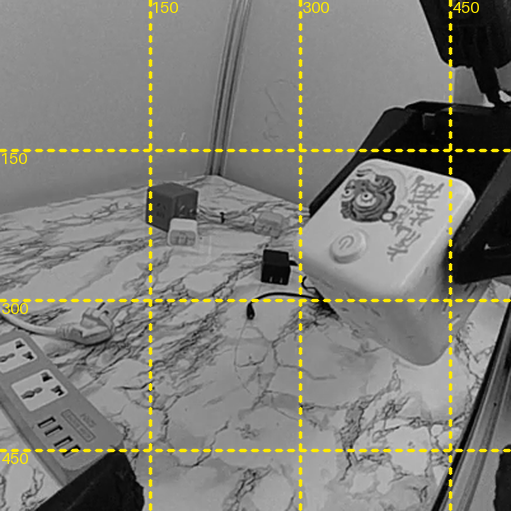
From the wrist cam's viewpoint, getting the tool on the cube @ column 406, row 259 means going up.
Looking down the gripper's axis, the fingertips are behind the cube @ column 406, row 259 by 6.3 cm.
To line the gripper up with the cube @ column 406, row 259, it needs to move 3.0 cm right.
